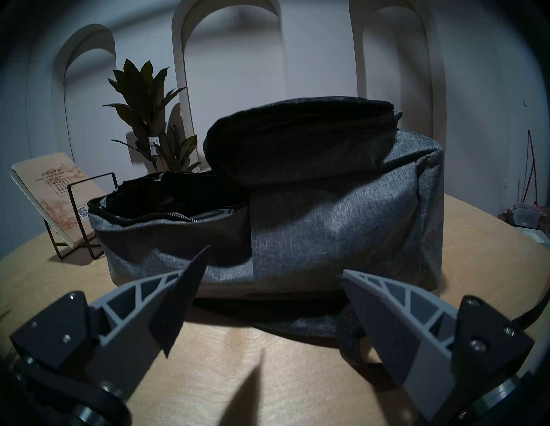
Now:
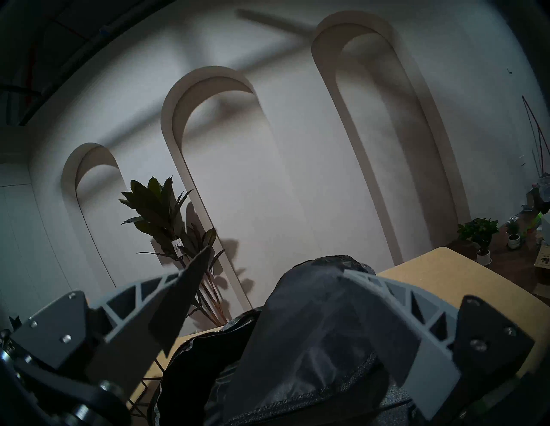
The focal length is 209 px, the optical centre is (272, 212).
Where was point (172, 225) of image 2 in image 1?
[153, 120]
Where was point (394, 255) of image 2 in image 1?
hidden
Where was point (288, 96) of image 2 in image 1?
[312, 28]
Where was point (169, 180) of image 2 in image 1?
[164, 70]
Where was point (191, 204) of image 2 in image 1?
[178, 105]
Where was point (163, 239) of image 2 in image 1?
[141, 133]
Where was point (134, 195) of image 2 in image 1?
[125, 77]
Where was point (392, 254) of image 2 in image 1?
hidden
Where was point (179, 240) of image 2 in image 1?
[157, 138]
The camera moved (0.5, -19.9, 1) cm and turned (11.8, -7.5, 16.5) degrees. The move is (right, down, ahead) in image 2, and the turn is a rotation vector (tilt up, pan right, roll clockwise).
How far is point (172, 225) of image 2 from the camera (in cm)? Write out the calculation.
Same point in image 1: (153, 120)
Lens distortion: too large to triangulate
Depth by eye ≈ 150.3 cm
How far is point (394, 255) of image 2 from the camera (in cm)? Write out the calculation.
Same point in image 1: hidden, so can't triangulate
Depth by eye ≈ 177.9 cm
